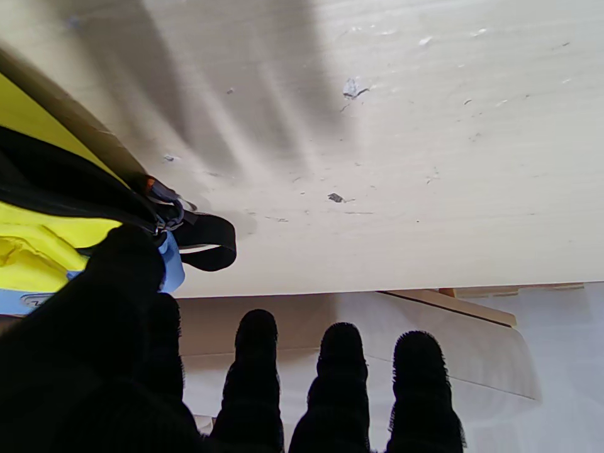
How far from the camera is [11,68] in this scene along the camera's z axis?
5.32 inches

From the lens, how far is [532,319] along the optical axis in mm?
529

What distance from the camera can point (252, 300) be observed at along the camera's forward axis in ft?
1.842

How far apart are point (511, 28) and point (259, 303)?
48.6 cm

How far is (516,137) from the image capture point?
0.198m

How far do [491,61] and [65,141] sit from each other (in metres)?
0.188

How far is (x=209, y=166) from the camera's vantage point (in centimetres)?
20.9

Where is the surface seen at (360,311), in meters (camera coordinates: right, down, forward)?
(0.087, 0.130, 0.541)

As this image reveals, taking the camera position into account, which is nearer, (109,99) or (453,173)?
(109,99)

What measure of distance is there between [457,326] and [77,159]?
0.530 metres

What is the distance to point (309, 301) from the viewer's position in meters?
0.554

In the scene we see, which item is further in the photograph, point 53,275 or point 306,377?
point 306,377

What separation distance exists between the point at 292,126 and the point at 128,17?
0.285 feet

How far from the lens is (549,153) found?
0.213 m

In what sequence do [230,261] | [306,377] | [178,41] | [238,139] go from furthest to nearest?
[306,377], [230,261], [238,139], [178,41]

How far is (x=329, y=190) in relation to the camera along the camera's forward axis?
24.0 cm

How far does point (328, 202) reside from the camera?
0.835 feet

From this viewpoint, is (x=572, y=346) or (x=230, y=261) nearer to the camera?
(x=230, y=261)

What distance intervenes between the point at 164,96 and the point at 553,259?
1.297ft

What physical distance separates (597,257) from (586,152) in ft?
0.725

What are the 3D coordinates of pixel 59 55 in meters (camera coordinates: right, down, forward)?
(-0.101, -0.071, 0.132)

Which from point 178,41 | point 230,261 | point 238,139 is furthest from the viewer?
point 230,261

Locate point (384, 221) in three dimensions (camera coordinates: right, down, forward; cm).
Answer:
(6.4, -0.4, 28.6)
